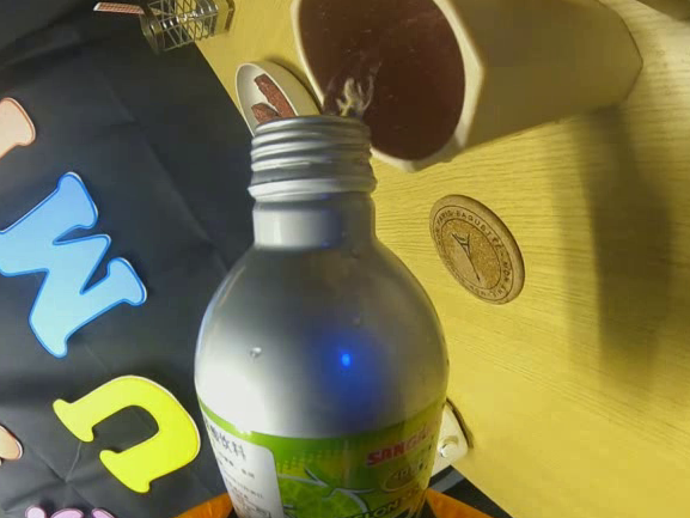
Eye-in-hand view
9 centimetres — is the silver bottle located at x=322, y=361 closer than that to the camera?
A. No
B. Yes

B

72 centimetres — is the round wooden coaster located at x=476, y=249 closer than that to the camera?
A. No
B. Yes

B

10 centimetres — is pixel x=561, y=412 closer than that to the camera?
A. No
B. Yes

A

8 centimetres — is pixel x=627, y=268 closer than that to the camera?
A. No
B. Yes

A

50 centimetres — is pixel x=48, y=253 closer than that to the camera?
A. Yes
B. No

B

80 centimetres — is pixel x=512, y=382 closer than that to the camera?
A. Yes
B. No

A

